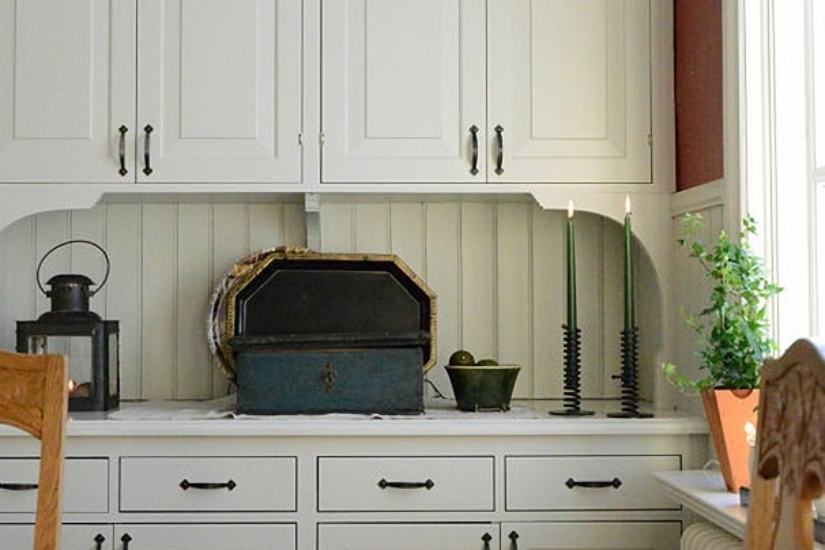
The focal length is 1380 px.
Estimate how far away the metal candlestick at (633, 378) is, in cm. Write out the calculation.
Edges: (631, 327), (630, 419)
Physical size ≈ 21.3 cm
Apparent size = sqrt((631 - 630)^2 + (419 - 327)^2) = 92 px
Depth = focal length * physical size / apparent size = 1380 * 21.3 / 92 = 319.5 cm
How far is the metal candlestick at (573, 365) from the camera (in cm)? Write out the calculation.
Edges: (571, 327), (570, 417)
Physical size ≈ 21.3 cm
Apparent size = sqrt((571 - 570)^2 + (417 - 327)^2) = 90 px
Depth = focal length * physical size / apparent size = 1380 * 21.3 / 90 = 326.6 cm
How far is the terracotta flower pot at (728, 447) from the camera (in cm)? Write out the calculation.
Edges: (734, 389), (732, 493)
Physical size ≈ 18.6 cm
Apparent size = sqrt((734 - 732)^2 + (493 - 389)^2) = 104 px
Depth = focal length * physical size / apparent size = 1380 * 18.6 / 104 = 246.8 cm
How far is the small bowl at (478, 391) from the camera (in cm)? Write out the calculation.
Edges: (446, 372), (519, 372)
Physical size ≈ 17.2 cm
Apparent size = 519 - 446 = 73 px
Depth = focal length * physical size / apparent size = 1380 * 17.2 / 73 = 325.2 cm
